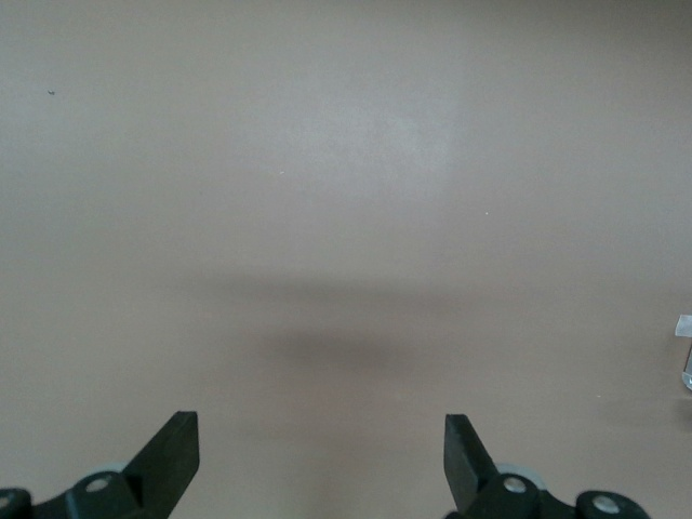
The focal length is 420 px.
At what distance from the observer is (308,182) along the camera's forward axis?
54.6 cm

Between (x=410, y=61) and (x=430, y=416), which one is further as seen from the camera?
(x=430, y=416)

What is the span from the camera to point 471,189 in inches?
21.45

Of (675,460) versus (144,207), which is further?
(675,460)

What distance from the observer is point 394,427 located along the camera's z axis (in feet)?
1.946

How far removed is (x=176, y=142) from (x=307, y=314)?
11.12 inches

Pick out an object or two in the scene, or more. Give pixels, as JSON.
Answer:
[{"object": "clear box", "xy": [686, 327]}]

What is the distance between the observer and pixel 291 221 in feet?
1.815

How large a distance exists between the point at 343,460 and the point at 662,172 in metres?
0.580

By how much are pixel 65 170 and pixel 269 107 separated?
0.283 meters

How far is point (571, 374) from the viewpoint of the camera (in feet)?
1.903

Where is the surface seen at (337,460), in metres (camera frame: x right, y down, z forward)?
(-0.017, 0.282, 0.601)

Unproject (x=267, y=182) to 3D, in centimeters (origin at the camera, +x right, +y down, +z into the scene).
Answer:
(-10.7, -10.7, 54.6)

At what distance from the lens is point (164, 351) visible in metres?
0.581

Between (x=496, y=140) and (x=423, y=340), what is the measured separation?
28.0cm

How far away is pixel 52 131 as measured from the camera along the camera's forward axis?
53.9 cm

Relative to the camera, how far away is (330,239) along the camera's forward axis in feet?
1.825
